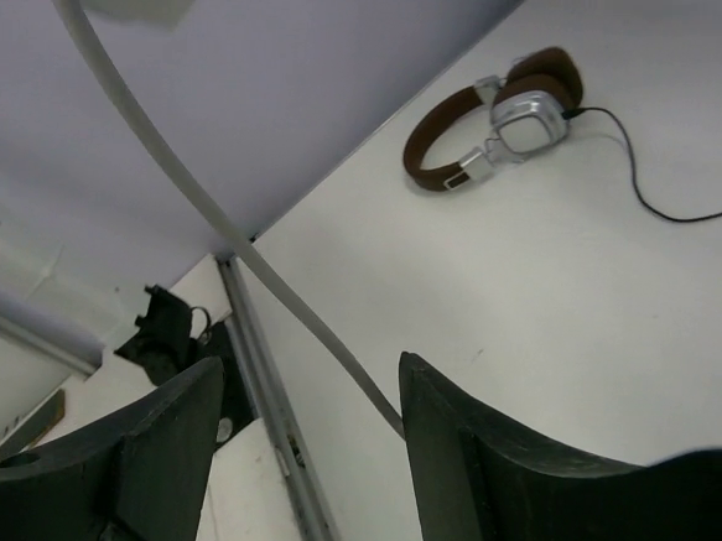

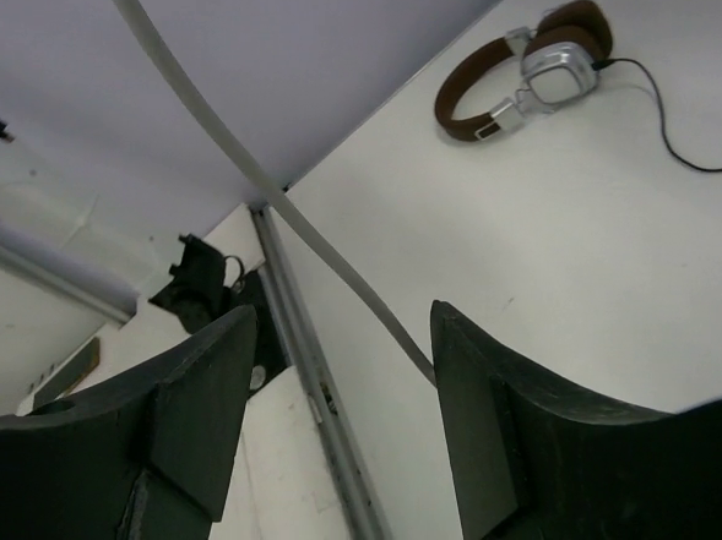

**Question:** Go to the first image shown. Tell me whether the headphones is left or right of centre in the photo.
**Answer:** right

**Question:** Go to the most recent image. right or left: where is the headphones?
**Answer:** right

